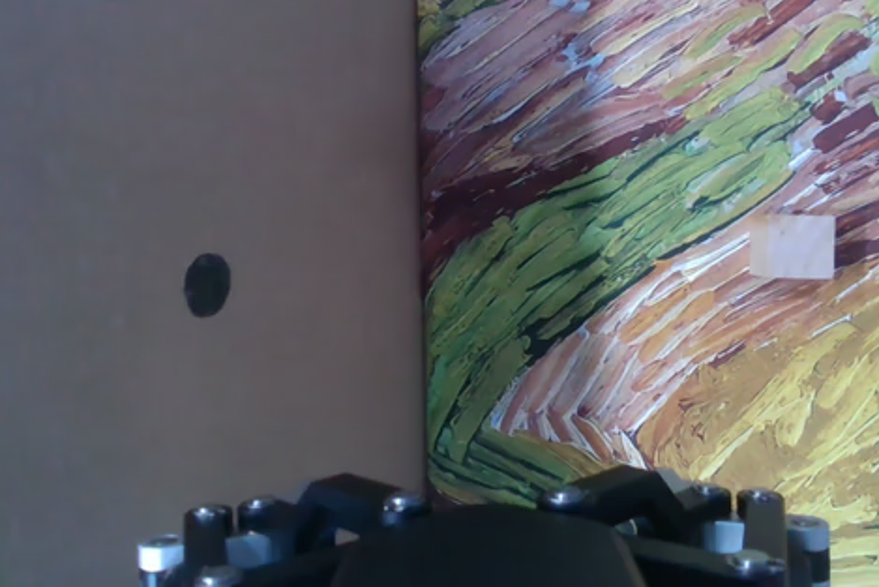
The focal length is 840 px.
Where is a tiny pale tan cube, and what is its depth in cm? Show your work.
Position in the image: (791, 239)
Endpoints: (792, 216), (792, 278)
Size in pixels = 278 − 216 = 62 px
Actual size ≈ 2.9 cm
Distance from the camera = focal length × actual size ÷ size in pixels = 840 × 2.9 ÷ 62 = 39.3 cm
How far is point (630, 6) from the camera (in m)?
0.426
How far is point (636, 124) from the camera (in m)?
0.426
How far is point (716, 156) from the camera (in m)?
0.427
